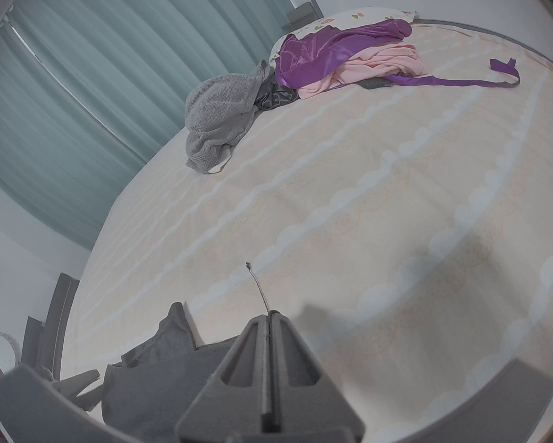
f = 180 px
Between the point at 172,74 and the point at 408,236, which is further from where the shot was taken?
Answer: point at 172,74
Distance from the point at 408,236 to the point at 307,107 (centimetres)? No need to be exact.
Answer: 26
What's the camera's distance to the point at 405,257 (centimetres)? No need to be exact.
Answer: 10
Is the point at 366,306 set back farther from the camera than the point at 307,107?
Answer: No.
Looking at this photo, is the point at 319,327 or the point at 117,281 farther from where the picture was taken?
Answer: point at 117,281
In the actual world, the point at 117,281 is how far from the point at 405,257 (centimetres)? No need to be exact.
Answer: 49
What is the true 3D distance from the point at 319,327 to the point at 172,74 (centimetres)? No need to be exact.
Answer: 157
